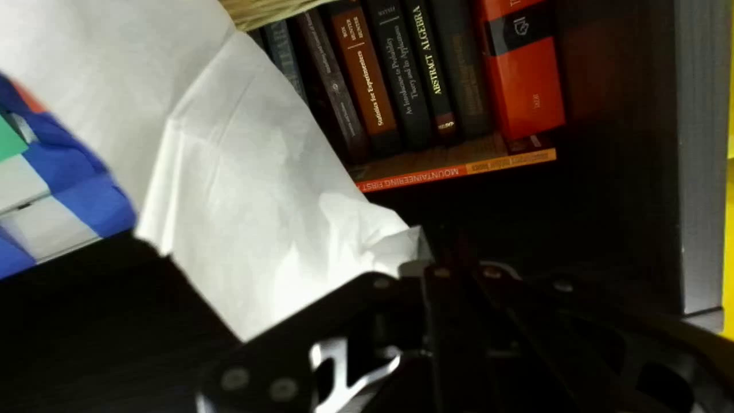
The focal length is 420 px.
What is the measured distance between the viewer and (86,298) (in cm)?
66.8

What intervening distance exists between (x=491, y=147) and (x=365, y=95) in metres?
0.13

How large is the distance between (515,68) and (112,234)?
38.6cm

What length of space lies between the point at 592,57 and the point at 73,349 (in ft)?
2.23

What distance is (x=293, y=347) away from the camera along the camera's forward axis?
3.62 inches

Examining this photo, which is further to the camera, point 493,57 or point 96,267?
point 96,267

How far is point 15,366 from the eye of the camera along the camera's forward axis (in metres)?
0.57

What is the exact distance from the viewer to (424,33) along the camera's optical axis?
0.37 metres

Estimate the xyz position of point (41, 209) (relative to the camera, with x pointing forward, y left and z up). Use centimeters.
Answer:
(36.1, 28.0, -0.3)

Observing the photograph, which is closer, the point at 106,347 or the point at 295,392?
the point at 295,392

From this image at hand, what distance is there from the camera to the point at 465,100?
393 mm

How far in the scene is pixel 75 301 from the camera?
0.67m

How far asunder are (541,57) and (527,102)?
1.51 inches

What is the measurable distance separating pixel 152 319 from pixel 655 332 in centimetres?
58.7

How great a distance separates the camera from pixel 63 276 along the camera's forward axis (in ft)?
2.33

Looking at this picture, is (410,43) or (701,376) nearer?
(701,376)

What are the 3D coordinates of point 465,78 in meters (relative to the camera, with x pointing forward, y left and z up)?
(0.383, -0.090, 0.116)

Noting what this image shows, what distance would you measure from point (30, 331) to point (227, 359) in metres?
0.76

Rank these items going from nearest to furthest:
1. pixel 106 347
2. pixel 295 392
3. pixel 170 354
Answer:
pixel 295 392 → pixel 170 354 → pixel 106 347

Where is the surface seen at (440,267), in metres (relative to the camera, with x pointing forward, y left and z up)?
(0.128, -0.022, -0.019)

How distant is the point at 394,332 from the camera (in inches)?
4.82

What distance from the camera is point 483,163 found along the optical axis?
1.245ft

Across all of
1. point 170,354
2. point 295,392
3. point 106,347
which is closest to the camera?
point 295,392
